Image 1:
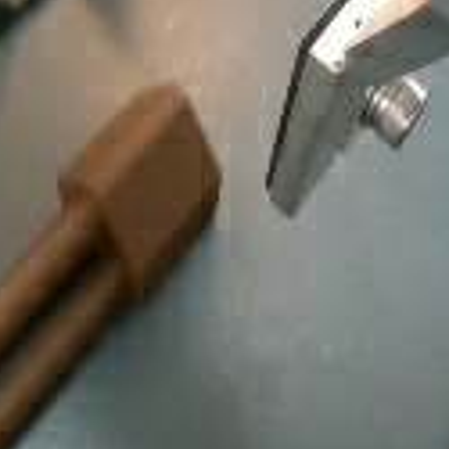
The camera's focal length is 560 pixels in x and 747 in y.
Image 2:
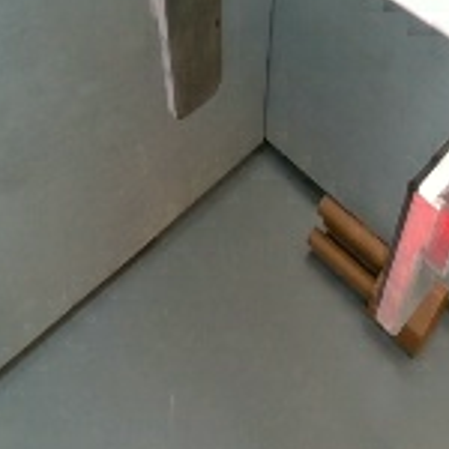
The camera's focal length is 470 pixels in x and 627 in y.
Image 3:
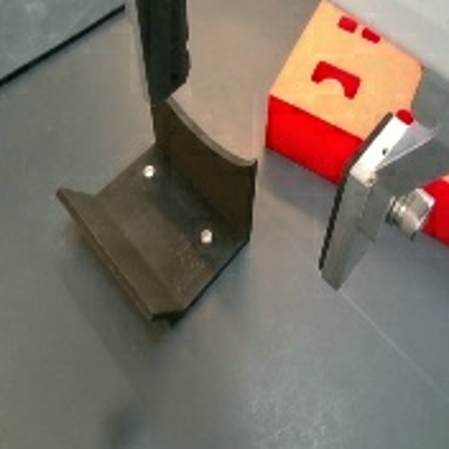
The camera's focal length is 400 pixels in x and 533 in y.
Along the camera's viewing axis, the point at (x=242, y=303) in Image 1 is 8 inches out.
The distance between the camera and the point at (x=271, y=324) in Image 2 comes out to 13 inches.
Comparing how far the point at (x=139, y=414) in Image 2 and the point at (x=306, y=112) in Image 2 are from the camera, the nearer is the point at (x=139, y=414) in Image 2.
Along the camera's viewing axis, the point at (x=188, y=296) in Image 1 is 8 inches out.
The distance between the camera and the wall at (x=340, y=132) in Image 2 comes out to 15 inches.
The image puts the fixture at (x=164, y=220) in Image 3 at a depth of 14 inches.
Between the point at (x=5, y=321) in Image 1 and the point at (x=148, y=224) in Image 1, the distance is 2 inches.
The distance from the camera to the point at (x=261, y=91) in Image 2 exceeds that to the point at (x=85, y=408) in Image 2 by 4 inches.
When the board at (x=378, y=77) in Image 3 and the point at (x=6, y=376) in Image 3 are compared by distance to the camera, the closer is the point at (x=6, y=376) in Image 3.
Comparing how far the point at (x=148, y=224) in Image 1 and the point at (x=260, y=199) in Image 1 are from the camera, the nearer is the point at (x=148, y=224) in Image 1.
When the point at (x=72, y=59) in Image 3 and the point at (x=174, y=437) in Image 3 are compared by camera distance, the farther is the point at (x=72, y=59) in Image 3.
